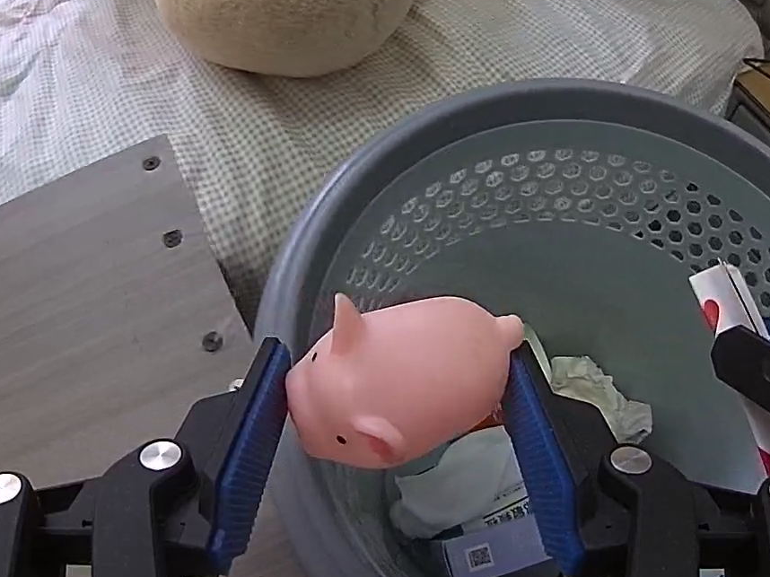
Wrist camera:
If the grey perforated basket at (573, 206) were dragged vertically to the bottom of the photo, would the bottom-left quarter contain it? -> no
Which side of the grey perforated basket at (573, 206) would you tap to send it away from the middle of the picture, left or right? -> left
